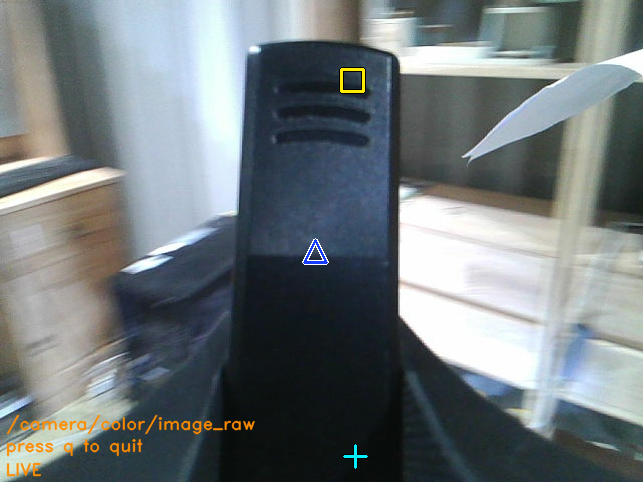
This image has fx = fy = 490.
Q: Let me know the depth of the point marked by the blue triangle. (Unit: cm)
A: 9.4 centimetres
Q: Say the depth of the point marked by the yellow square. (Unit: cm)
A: 9.9 centimetres
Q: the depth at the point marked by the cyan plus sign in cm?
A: 8.6 centimetres
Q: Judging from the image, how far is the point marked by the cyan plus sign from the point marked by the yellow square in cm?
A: 7.0 centimetres
